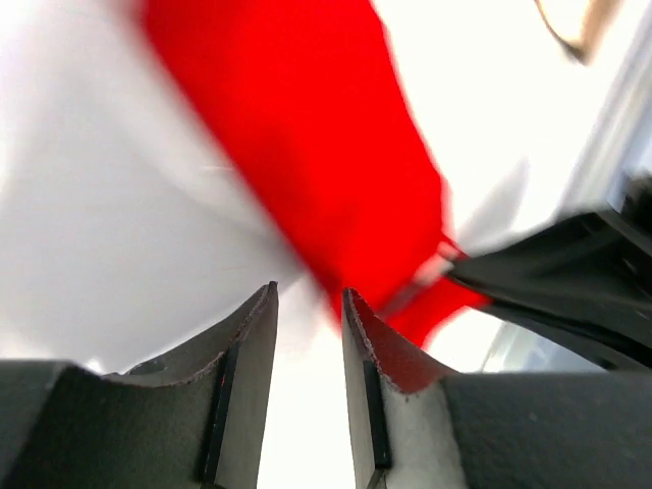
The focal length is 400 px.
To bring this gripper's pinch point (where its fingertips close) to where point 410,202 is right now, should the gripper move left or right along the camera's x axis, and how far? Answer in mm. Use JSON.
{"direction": "right", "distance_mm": 47}

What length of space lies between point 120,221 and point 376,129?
10.4 centimetres

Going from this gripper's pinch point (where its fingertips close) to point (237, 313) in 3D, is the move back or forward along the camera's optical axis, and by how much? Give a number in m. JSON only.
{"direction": "back", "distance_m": 0.038}

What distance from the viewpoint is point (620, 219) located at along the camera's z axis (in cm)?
17.9

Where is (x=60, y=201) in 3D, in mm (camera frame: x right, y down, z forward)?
(-72, -13, 107)

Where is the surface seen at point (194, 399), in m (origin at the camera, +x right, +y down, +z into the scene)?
(-0.018, 0.021, 0.055)

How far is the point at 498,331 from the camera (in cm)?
29.4

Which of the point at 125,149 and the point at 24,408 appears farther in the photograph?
the point at 125,149

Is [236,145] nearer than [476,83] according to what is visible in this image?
Yes

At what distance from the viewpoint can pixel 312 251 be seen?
0.164 metres

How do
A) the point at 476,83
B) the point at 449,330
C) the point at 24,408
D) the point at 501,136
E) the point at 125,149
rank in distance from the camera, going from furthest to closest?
the point at 449,330 → the point at 501,136 → the point at 476,83 → the point at 125,149 → the point at 24,408

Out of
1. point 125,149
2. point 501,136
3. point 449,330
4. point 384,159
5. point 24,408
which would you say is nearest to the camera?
point 24,408

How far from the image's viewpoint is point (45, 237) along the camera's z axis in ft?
0.354

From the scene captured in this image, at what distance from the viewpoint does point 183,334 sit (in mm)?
141

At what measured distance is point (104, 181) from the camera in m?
0.112

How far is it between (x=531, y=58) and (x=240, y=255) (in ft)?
0.643

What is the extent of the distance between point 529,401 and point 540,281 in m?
0.169

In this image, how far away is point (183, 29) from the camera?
11.2cm

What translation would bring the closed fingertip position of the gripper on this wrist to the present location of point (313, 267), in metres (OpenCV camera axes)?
(0.001, -0.009, 0.018)

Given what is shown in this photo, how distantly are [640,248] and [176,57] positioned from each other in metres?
0.190

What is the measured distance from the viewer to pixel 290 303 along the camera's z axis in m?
0.167

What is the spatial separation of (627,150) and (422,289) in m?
0.278

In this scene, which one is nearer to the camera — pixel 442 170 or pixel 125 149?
pixel 125 149

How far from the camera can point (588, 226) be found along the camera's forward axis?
192 millimetres

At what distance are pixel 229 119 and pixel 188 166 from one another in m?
0.020

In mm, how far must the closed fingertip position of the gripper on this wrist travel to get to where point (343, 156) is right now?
56

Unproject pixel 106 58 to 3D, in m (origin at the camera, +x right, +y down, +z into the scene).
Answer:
(-0.058, -0.050, 0.104)
